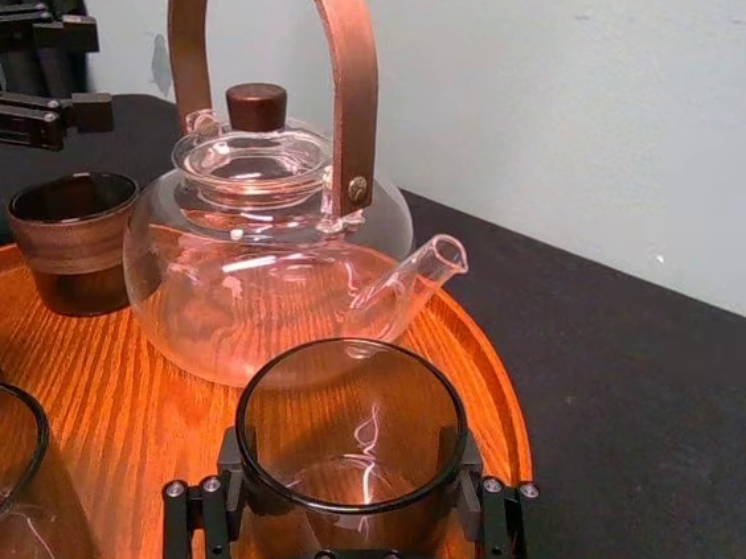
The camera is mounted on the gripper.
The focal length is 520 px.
What is the Euclidean distance between the tray at (139, 424) and the dark material at (254, 105), in metres? Answer in JSON.
Answer: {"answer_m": 0.15}
What's the z-distance of the tray at (139, 424) from the camera, in metres? Answer in JSON.
Answer: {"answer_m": 0.23}
What's the z-distance of the dark material at (254, 105) from the camera, in metres? Answer in JSON.
Answer: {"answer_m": 0.22}
Would the dark material at (254, 105) go between two walls 0.042 meters apart? Answer in JSON.
Answer: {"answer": true}
